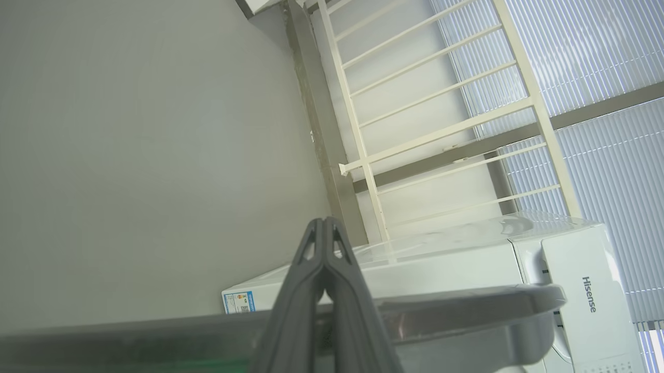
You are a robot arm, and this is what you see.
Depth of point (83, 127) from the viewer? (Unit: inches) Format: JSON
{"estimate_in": 20.0}
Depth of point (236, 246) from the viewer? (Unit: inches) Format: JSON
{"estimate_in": 29.6}
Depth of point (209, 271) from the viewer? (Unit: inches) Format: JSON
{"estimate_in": 25.9}
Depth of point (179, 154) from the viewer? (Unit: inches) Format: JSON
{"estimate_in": 26.9}
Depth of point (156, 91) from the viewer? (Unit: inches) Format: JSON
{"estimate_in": 26.5}
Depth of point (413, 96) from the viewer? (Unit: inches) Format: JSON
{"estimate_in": 41.3}
